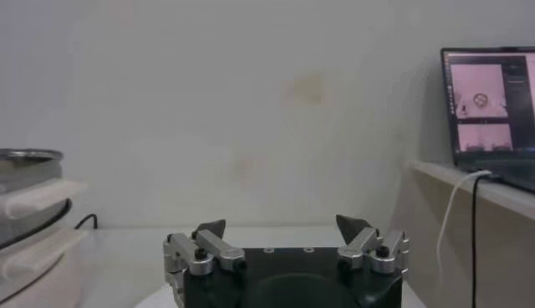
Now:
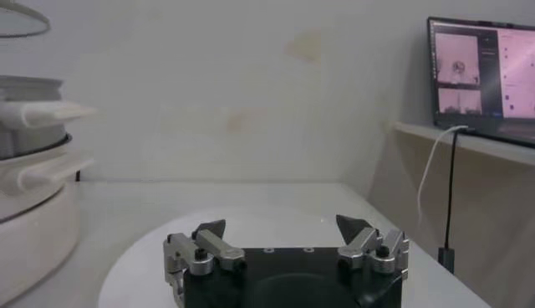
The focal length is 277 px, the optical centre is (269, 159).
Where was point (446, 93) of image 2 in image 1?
[468, 129]
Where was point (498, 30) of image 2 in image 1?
[527, 55]
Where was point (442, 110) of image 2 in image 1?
[463, 149]
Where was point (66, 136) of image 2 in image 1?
[66, 204]
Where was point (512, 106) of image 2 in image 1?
out of view
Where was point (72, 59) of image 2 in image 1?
[88, 116]
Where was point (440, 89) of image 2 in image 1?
[460, 126]
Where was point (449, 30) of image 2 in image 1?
[467, 60]
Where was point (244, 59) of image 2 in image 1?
[248, 106]
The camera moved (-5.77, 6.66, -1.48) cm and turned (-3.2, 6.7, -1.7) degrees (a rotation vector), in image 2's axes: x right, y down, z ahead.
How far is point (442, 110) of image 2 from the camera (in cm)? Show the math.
In image 1: (463, 149)
Lens distortion: small
Without the rotation = (463, 149) rotated by (3.2, -6.7, 1.7) degrees = (419, 140)
Shift in y = 140 - 110 = 30 px
Pixels from centre = 140 - 159 = -19 px
Depth = (focal length * move down - pixels from centre * move ahead) / shift = (277 * 6.66 - (-19) * (-1.48)) / 30 = (1844.82 - 28.12) / 30 = 1816.7 / 30 = 60.6 cm
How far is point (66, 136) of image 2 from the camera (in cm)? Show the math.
In image 1: (66, 204)
Lens distortion: small
Without the rotation = (66, 204) rotated by (3.2, -6.7, 1.7) degrees = (12, 185)
Shift in x = 12 - 66 = -54 px
Pixels from centre = 12 - 269 = -257 px
Depth = (focal length * move right - pixels from centre * move ahead) / shift = (277 * (-5.77) - (-257) * (-1.48)) / (-54) = (-1598.29 - 380.36) / (-54) = -1978.65 / (-54) = 36.6 cm
